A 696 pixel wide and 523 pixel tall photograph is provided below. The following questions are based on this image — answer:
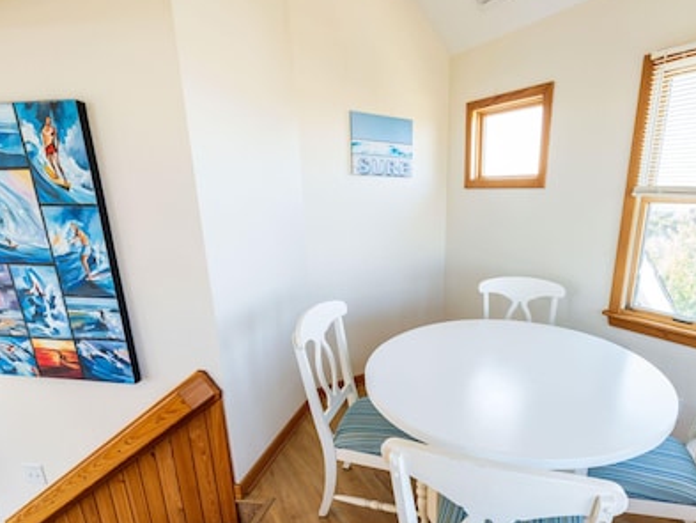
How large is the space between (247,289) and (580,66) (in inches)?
81.9

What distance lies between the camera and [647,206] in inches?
67.6

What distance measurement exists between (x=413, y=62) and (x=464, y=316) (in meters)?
1.82

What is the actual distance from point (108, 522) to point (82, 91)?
180cm

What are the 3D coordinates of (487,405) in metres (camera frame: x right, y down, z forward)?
(0.45, 0.45, 1.10)

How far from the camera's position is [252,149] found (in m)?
1.96

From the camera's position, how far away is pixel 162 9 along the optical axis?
156cm

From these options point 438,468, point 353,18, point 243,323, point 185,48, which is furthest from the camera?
point 353,18

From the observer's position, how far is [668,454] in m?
1.12

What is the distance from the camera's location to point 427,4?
2566mm

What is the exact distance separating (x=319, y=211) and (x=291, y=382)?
3.48 feet

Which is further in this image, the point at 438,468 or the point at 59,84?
the point at 59,84

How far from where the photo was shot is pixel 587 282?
6.46ft

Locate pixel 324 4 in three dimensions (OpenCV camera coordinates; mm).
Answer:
(-76, -1417, 2358)

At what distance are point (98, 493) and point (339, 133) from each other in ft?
7.13

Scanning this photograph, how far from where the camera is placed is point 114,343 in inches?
72.4

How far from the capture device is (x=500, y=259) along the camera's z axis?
8.25ft

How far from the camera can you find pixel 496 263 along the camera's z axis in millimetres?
2547

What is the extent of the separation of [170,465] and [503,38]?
9.60 ft

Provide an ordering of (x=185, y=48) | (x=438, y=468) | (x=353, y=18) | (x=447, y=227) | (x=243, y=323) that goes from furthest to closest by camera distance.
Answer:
(x=447, y=227), (x=353, y=18), (x=243, y=323), (x=185, y=48), (x=438, y=468)

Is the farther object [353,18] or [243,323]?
[353,18]

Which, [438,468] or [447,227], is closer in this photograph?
[438,468]

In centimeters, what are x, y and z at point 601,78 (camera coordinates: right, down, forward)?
(133, -94, 187)
